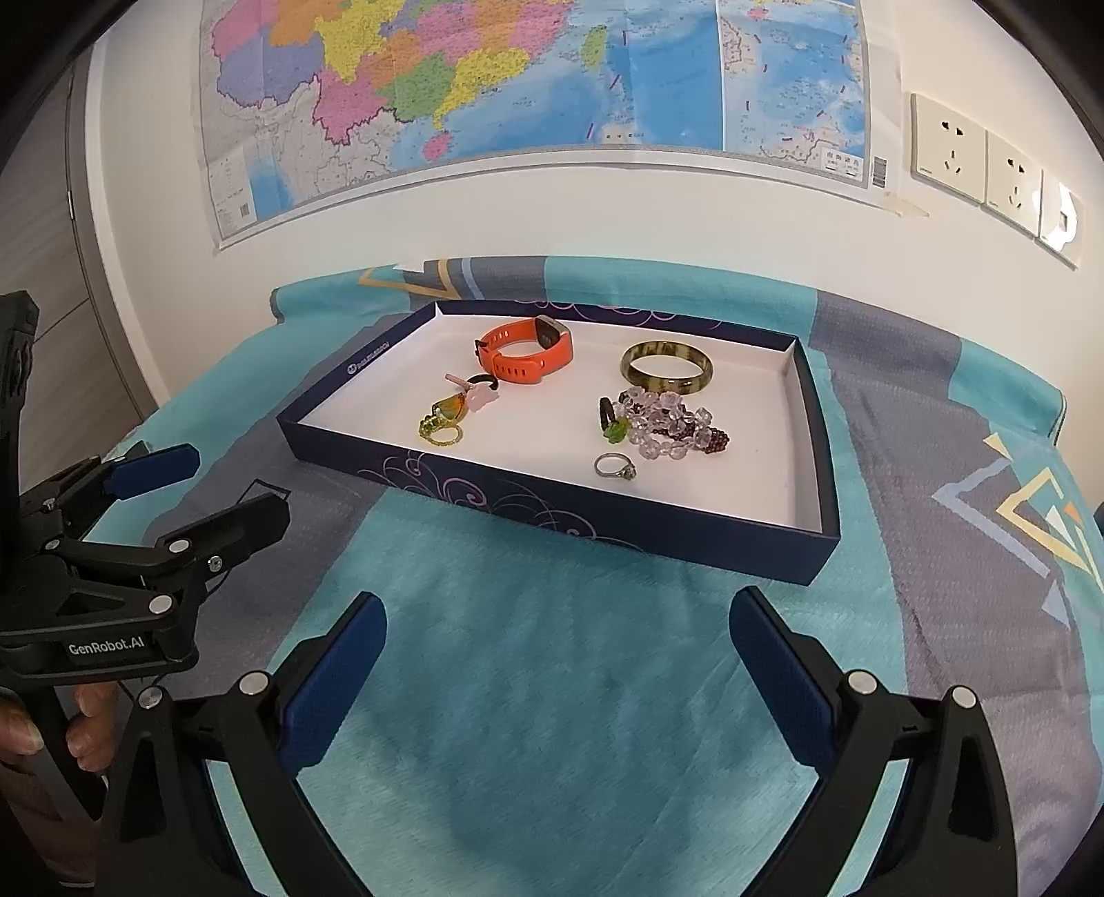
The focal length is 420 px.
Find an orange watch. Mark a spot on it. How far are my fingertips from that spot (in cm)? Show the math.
Where the fingertips would meet: at (558, 593), depth ≈ 12.9 cm
Orange watch: at (515, 368), depth ≈ 26.3 cm
Forward = object depth − fingertip depth = 26.3 − 12.9 = 13.4 cm
Right of the fingertips ≈ -2.6 cm
Down from the fingertips ≈ -10.6 cm
Distance = √(forward² + right² + down²) = √(13.4² + (-2.6)² + (-10.6)²) = 17.3 cm
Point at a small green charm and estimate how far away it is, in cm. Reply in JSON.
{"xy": [619, 428], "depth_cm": 21.5}
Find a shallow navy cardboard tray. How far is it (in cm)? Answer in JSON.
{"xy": [749, 546], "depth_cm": 14.5}
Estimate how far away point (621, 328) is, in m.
0.297
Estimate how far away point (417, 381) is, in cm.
28.9
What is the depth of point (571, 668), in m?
0.137
